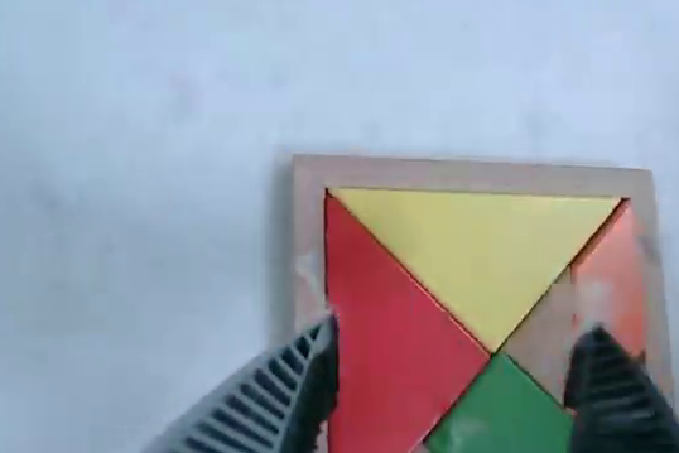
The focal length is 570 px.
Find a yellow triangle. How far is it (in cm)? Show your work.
Position in the image: (486, 252)
Endpoints: (469, 329), (474, 194)
Apparent size = sqrt((474 - 469)**2 + (329 - 194)**2) = 135 px
Actual size ~ 4.0 cm
Distance = focal length * actual size / apparent size = 570 * 4.0 / 135 = 16.9 cm
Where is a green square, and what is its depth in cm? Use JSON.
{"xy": [502, 435], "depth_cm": 16.1}
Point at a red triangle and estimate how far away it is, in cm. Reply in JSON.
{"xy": [408, 356], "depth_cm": 15.8}
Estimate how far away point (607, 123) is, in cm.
19.5
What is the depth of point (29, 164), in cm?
15.5
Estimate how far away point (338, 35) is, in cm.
17.9
